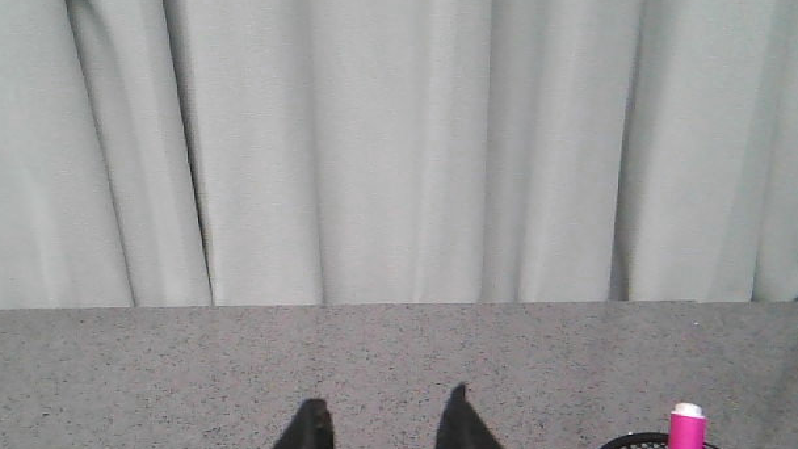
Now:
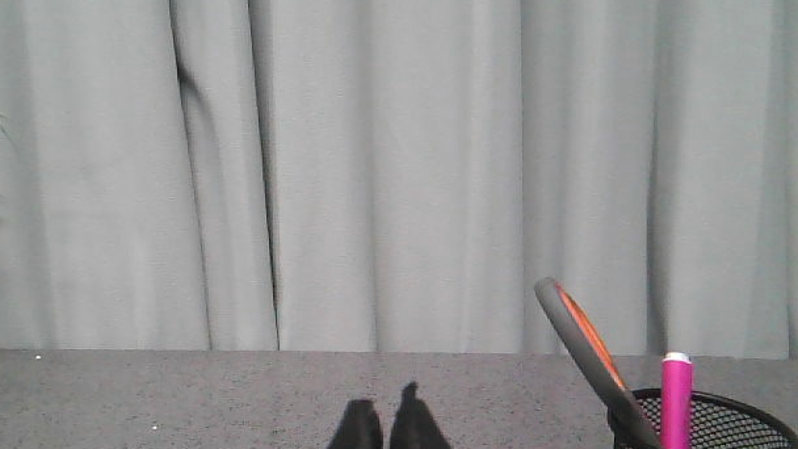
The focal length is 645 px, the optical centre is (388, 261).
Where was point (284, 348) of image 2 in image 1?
[218, 301]
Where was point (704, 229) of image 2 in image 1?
[682, 169]
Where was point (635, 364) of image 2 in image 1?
[597, 310]
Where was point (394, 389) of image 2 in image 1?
[342, 359]
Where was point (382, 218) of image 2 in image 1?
[326, 153]
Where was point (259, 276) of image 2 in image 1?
[184, 225]
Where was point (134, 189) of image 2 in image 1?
[20, 124]
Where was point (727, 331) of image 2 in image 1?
[693, 275]
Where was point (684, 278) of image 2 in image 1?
[655, 221]
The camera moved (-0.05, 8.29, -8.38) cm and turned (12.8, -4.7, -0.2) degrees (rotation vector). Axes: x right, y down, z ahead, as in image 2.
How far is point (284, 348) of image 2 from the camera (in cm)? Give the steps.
Same point in image 1: (218, 301)
Lens distortion: small
Without the rotation = (218, 301) rotated by (-12.8, 4.7, 0.2) degrees = (268, 448)
Disparity in y = 448 - 348 = 100 px
Pixels from centre = 448 - 261 = 187 px
Depth = (focal length · move down - pixels from centre · move ahead) / disparity = (645 · 8.29 - 187 · (-8.38)) / 100 = (5347.05 - (-1567.06)) / 100 = 6914.11 / 100 = 69.1 cm
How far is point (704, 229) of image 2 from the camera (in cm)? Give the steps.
Same point in image 1: (682, 169)
Lens distortion: small
Without the rotation = (682, 169) rotated by (-12.8, 4.7, 0.2) degrees = (746, 314)
Disparity in y = 314 - 229 = 85 px
Pixels from centre = 314 - 261 = 53 px
Depth = (focal length · move down - pixels from centre · move ahead) / disparity = (645 · 8.29 - 53 · (-8.38)) / 85 = (5347.05 - (-444.14)) / 85 = 5791.19 / 85 = 68.1 cm
